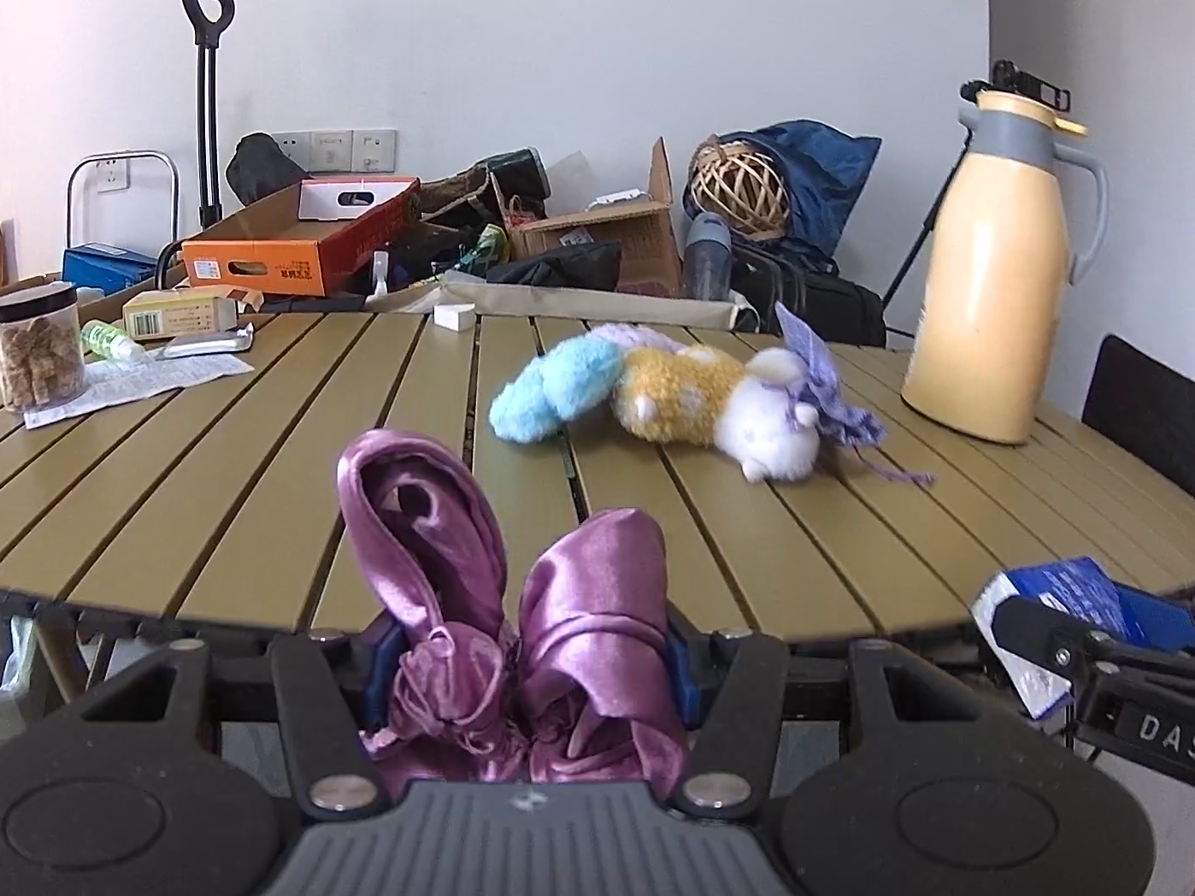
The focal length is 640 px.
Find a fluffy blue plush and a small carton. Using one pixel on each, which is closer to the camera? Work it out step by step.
Fluffy blue plush: pixel (568, 381), depth ≈ 36.4 cm
Small carton: pixel (273, 250), depth ≈ 72.0 cm
Compare the depths: 36.4 < 72.0
Closer: fluffy blue plush
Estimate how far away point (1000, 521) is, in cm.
33.7
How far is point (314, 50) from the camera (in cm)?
104.4
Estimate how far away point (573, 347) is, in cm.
37.5
